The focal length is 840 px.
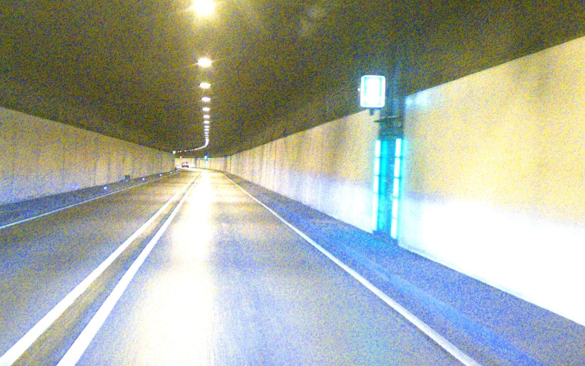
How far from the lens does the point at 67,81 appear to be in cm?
3346

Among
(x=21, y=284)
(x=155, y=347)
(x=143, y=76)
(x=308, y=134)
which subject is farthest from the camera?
(x=143, y=76)

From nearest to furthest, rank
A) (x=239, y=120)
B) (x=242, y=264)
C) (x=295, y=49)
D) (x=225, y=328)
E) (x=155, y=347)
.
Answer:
(x=155, y=347) < (x=225, y=328) < (x=242, y=264) < (x=295, y=49) < (x=239, y=120)

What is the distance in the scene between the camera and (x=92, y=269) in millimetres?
11782

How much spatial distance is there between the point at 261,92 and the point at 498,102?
2975 centimetres

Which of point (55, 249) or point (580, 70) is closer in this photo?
point (580, 70)

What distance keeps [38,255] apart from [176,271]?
8.62ft

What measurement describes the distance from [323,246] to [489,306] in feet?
25.9

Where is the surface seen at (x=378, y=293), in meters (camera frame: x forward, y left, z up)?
(10.75, -1.08, -1.33)

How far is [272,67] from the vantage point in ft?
97.5

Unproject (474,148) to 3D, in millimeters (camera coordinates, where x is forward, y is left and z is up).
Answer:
(11503, -2457, 448)

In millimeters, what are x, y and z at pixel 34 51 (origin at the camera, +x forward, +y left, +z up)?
(27011, 8520, 4140)

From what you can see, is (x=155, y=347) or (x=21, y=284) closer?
(x=155, y=347)

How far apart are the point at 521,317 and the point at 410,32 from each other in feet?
25.9

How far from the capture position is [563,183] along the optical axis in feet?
28.3

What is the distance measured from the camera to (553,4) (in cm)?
910

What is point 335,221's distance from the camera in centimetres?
2300

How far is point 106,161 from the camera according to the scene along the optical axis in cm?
4800

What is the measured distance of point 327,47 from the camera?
25.8m

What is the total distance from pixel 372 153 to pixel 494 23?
25.6ft

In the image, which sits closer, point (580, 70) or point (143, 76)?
point (580, 70)

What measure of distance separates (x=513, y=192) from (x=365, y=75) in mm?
10245

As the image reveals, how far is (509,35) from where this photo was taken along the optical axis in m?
10.4
